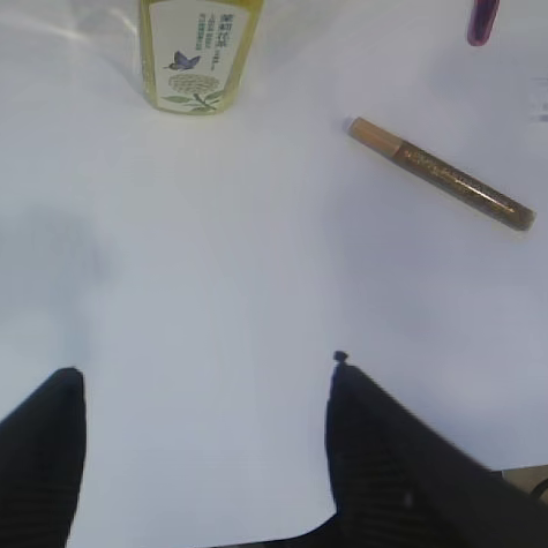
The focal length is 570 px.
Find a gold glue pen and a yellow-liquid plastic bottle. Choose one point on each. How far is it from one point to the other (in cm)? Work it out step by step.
Gold glue pen: at (402, 152), depth ≈ 36.3 cm
Yellow-liquid plastic bottle: at (197, 40), depth ≈ 27.3 cm
Offset across the image ≈ 13.5 cm
Depth offset = 36.3 − 27.3 = 9.0 cm
Total distance = √(offset across the image² + depth offset²) = √(13.5² + 9.0²) = 16.2 cm
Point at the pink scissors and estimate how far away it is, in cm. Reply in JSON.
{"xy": [479, 23], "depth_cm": 38.9}
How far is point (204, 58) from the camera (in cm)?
29.1
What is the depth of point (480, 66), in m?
0.39
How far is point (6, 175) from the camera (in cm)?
35.4
